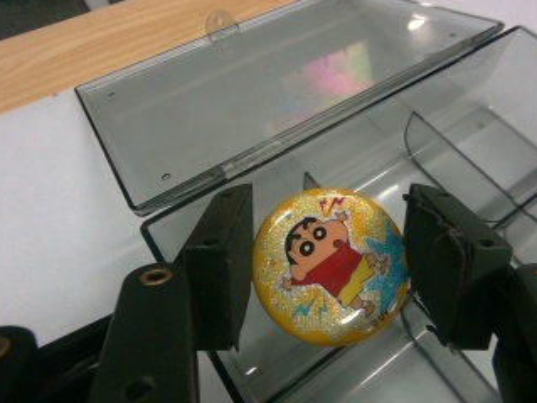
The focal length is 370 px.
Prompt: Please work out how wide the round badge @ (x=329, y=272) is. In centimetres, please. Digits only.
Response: 3.7

